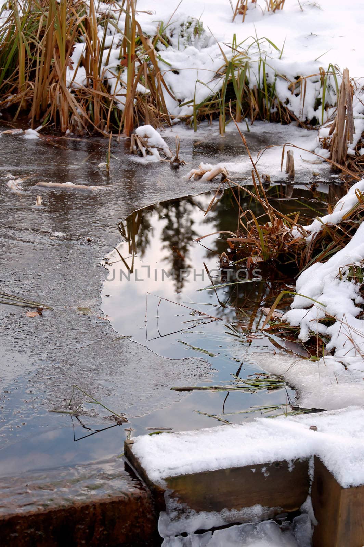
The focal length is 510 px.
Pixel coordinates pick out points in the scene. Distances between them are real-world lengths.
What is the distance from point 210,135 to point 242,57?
36.3 inches

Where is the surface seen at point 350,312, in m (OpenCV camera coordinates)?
(0.78, 0.18, 2.36)

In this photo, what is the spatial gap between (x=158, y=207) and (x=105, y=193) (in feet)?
1.43

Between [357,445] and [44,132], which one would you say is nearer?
[357,445]

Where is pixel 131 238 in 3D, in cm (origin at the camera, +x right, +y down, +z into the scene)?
(-32, -23, 327)

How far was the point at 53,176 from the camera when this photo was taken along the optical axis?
4066mm

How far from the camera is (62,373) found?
1.94 metres

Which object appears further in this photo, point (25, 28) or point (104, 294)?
point (25, 28)

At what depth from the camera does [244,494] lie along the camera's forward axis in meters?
1.44

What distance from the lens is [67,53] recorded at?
466 centimetres

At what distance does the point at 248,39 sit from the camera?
20.6 ft

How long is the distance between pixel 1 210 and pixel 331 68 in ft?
12.5

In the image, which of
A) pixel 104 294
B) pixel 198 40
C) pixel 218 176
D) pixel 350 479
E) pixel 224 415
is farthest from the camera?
pixel 198 40

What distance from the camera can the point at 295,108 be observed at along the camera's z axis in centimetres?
562

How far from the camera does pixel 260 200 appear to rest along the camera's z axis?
2887mm

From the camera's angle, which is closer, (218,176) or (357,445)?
(357,445)

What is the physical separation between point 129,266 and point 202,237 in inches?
20.5

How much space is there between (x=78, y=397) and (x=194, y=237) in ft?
5.67

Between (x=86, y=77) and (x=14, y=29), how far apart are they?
1195 mm

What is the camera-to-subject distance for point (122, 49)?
4.80 meters

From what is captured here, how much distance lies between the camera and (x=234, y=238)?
2982 millimetres

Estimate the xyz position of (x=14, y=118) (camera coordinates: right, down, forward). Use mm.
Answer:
(-1766, -1643, 5379)

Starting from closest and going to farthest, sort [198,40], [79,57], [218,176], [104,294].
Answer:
[104,294] → [218,176] → [79,57] → [198,40]
